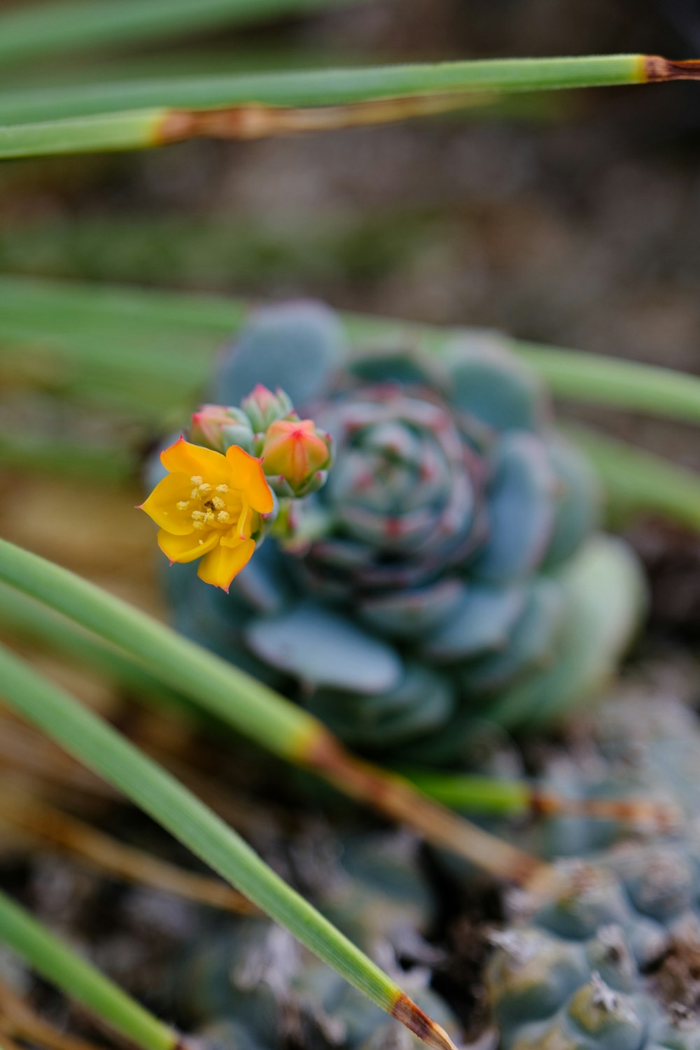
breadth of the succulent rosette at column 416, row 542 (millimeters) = 81
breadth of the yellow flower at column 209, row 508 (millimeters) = 18
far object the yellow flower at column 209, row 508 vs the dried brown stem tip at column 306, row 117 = dried brown stem tip
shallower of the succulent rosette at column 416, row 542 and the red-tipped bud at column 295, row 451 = red-tipped bud
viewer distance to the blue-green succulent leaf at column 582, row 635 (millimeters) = 254
